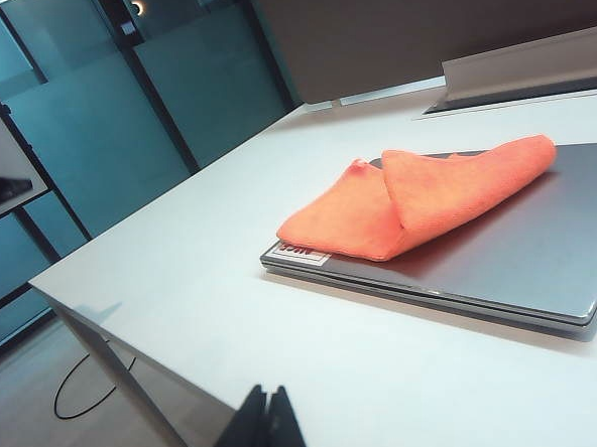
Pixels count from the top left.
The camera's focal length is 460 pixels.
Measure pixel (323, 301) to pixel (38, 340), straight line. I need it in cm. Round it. Roughly 253 cm
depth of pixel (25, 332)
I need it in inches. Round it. Roughly 105 in
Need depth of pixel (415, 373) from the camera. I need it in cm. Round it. Roughly 30 cm
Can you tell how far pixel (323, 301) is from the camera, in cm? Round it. Roughly 41 cm
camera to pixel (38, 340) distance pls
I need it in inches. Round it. Roughly 97 in
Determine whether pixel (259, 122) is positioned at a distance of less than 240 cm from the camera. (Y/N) N
